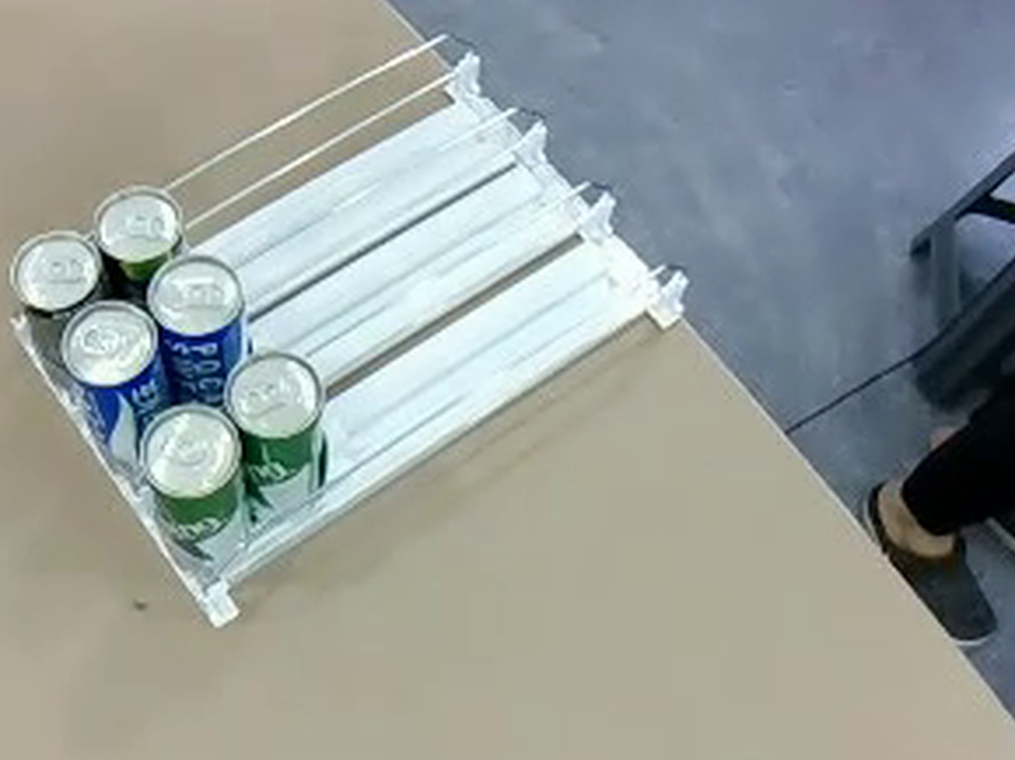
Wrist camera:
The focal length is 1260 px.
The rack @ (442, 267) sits 84.2 cm from the camera.
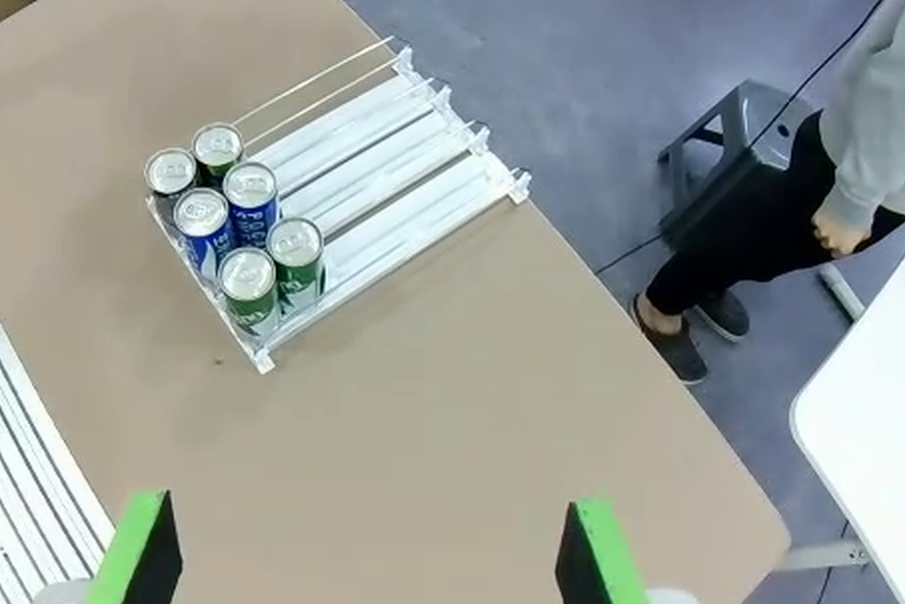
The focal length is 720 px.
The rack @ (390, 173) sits 83.9 cm from the camera.
